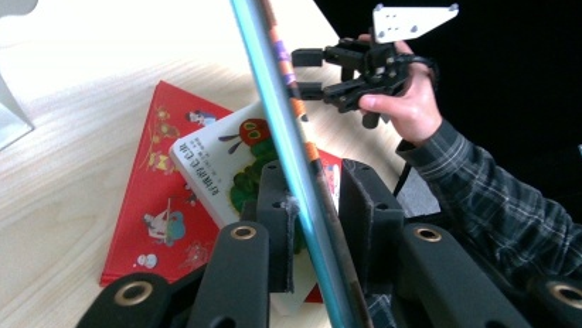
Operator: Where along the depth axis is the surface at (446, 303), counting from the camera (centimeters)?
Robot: 5.1 centimeters.
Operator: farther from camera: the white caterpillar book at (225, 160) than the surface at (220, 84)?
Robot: No.
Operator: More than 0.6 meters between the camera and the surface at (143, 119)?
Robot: No.
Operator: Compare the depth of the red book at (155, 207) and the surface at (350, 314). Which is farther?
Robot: The red book at (155, 207).
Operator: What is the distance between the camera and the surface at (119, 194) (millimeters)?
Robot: 235 millimeters.
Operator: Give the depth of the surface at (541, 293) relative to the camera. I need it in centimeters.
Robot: 5.5 centimeters.
